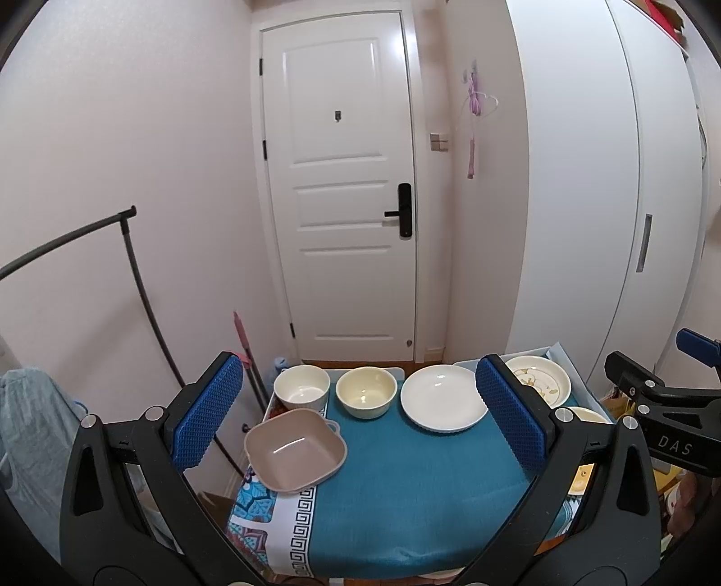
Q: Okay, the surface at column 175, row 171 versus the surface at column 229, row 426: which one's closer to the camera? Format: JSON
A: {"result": "surface at column 175, row 171"}
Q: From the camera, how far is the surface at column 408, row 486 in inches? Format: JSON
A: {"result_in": 13.7}
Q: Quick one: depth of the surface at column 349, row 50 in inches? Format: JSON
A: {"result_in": 40.3}
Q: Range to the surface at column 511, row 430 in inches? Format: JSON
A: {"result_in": 3.0}
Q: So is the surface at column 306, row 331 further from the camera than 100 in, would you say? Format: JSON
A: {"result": false}
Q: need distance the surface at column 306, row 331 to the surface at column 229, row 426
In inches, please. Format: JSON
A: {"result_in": 31.3}
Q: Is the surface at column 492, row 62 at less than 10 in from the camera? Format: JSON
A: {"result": false}
